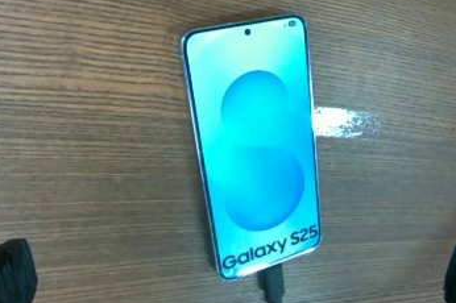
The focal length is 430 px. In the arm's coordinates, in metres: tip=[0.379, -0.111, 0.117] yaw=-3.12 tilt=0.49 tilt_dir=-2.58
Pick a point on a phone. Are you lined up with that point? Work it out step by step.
Phone: pixel (248, 58)
Going straight down, the gripper lands at: (133, 128)
Gap right in the image: about 0.059 m
Gap up in the image: about 0.034 m
Image right, in the arm's axes = (cos(yaw), sin(yaw)) = (cos(-3.12), sin(-3.12)) = (-1.000, -0.022)
Image up, in the arm's axes = (-sin(yaw), cos(yaw)) = (0.022, -1.000)
Move = gap right * image right + gap up * image up = 0.059 * (-1.000, -0.022) + 0.034 * (0.022, -1.000) = (-0.058, -0.035) m
Target = tip + move = (0.379, -0.111) + (-0.058, -0.035) = (0.321, -0.146) m
Distance to move = sqrt((-0.058)^2 + (-0.035)^2) = 0.068 m
Lined up (within 0.02 m)? 0.068 >= 0.02, so no
